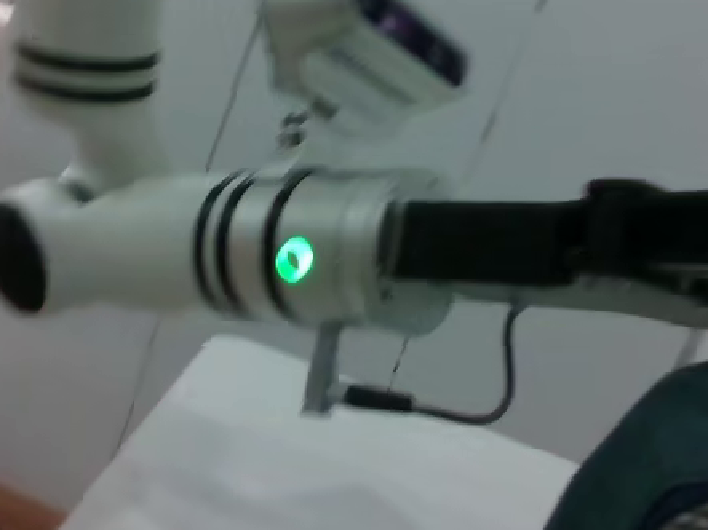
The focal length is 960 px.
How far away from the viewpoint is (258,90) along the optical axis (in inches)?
52.15

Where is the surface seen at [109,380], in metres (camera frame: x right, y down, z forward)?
(-0.378, 0.179, 1.507)

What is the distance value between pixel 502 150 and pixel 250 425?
31.41 inches

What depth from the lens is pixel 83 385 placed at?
4.978 ft

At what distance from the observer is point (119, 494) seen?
0.468 m

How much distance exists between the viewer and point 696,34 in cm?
122.0

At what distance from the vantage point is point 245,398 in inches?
23.57

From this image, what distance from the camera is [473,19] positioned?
1255 mm

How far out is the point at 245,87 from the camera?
132.8 centimetres

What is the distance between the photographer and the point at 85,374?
4.962 ft

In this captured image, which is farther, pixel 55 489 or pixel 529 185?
pixel 55 489

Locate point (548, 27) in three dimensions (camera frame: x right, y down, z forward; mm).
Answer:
(252, -308, 1244)

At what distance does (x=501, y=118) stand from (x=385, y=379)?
0.394 metres

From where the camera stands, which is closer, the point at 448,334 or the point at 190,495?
the point at 190,495

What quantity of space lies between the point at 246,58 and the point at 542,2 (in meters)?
0.402

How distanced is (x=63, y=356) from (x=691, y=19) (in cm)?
102.9

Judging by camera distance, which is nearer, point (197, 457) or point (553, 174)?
point (197, 457)

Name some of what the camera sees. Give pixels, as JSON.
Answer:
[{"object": "green light", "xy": [293, 261]}]
